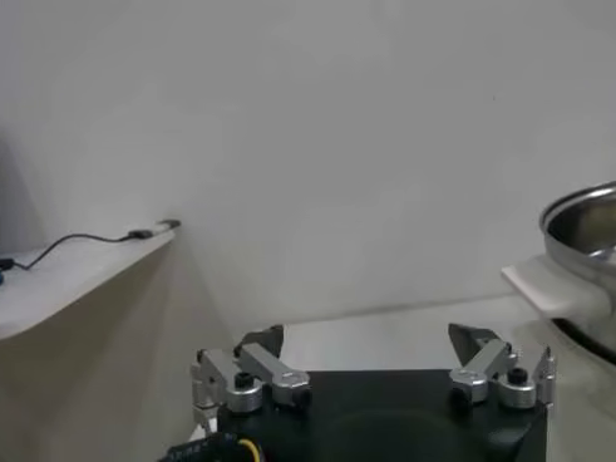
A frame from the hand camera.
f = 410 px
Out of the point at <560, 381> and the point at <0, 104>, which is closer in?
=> the point at <560, 381>
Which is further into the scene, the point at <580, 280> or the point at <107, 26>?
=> the point at <107, 26>
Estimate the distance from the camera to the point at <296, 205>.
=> approx. 700 mm
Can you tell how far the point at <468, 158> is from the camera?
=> approx. 624 mm
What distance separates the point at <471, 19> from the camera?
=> approx. 571 mm
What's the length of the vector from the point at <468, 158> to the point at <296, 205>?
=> approx. 288 mm
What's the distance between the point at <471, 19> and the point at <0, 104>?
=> approx. 790 mm
